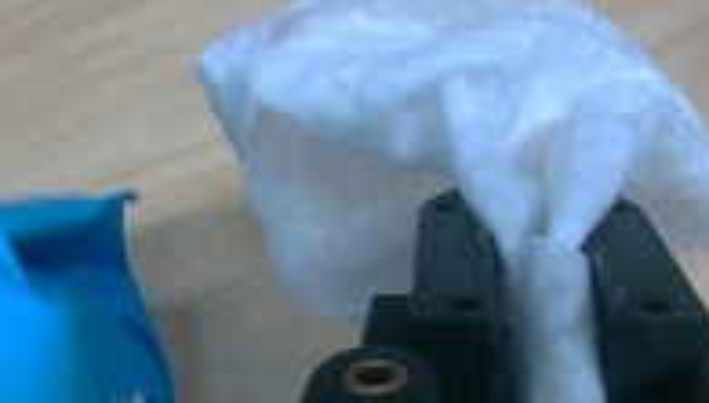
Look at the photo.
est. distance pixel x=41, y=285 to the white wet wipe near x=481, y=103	0.06 m
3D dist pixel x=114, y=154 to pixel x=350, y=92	0.09 m
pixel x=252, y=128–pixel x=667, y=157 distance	0.06 m
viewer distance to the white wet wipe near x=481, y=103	0.10 m
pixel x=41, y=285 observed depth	0.09 m
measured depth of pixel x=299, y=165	0.12 m
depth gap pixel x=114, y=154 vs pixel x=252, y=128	0.06 m
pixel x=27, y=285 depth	0.09 m
